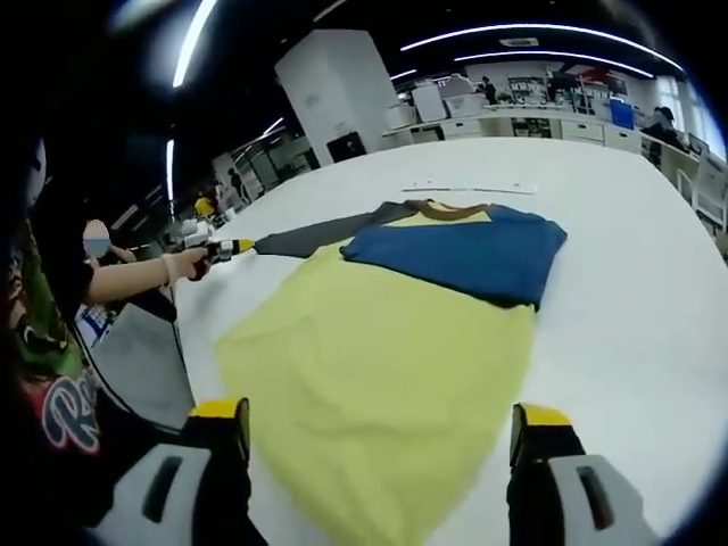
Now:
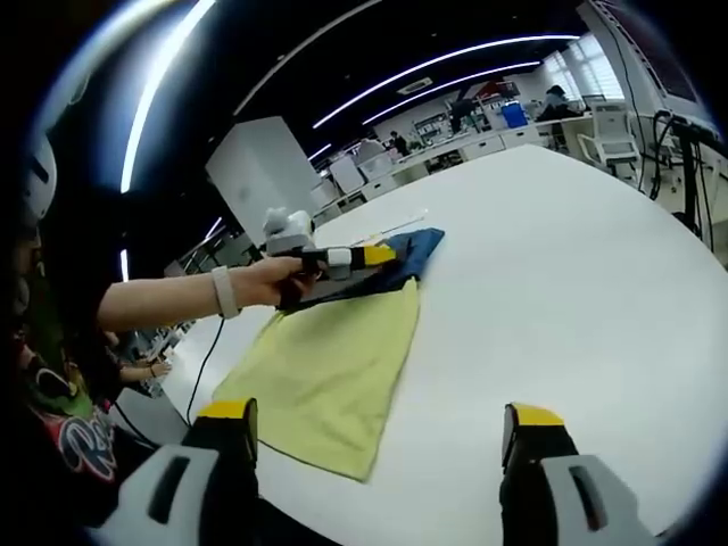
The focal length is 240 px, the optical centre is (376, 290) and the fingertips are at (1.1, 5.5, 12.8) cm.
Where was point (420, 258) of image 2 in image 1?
[541, 272]
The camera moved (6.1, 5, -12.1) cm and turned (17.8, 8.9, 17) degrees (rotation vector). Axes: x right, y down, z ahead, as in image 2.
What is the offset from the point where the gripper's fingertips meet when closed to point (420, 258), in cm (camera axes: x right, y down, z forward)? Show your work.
Match in image 1: (541, 272)
Lens distortion: too large to triangulate
Depth by eye: about 33.3 cm
Right of the camera: about 6.2 cm
Down from the camera: about -4.6 cm
From the fingertips = (right, down, depth) - fingertips = (6.2, -4.6, 33.3) - (1.1, 5.5, 12.8) = (5.1, -10.1, 20.5) cm
Would the fingertips close on that exact spot? no
